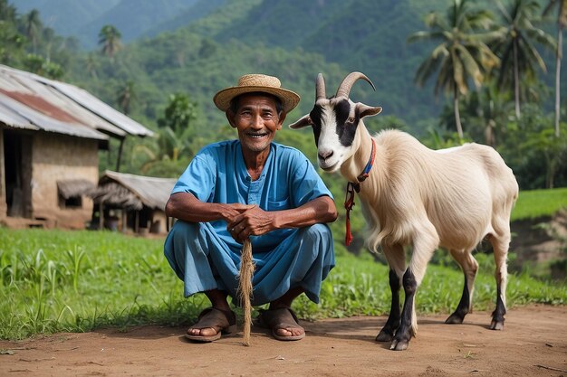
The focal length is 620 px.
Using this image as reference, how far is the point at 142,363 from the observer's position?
334 cm

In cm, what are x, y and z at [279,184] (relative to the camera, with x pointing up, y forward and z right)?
(3, 429, -3)

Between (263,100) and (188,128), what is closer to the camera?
(263,100)

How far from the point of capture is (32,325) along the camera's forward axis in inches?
171

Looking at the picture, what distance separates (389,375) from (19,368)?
6.25 feet

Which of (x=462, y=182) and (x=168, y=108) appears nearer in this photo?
(x=462, y=182)

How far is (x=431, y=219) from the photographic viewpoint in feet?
15.1

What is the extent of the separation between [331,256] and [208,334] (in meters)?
0.97

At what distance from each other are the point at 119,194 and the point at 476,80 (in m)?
21.8

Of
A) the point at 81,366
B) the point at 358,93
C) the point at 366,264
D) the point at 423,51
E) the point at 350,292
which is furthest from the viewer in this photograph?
the point at 423,51

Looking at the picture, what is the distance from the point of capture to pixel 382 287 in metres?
6.98

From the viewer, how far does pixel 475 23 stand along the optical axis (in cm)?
3528

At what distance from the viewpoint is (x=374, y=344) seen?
4.13 metres

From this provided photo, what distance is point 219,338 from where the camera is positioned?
4.00 m

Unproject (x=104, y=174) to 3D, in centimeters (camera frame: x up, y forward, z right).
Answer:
(46, 1953, -566)

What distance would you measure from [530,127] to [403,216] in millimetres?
32774

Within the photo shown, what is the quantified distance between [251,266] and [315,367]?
32.1 inches

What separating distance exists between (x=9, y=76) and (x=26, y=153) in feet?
9.77

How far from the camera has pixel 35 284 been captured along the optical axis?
642 centimetres

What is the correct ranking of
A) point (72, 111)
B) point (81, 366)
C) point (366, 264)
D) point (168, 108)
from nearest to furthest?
point (81, 366), point (366, 264), point (72, 111), point (168, 108)

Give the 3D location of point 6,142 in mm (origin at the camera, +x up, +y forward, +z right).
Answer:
(1354, 18094, -8111)

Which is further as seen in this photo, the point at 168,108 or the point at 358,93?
the point at 358,93

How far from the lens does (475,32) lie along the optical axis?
5475cm
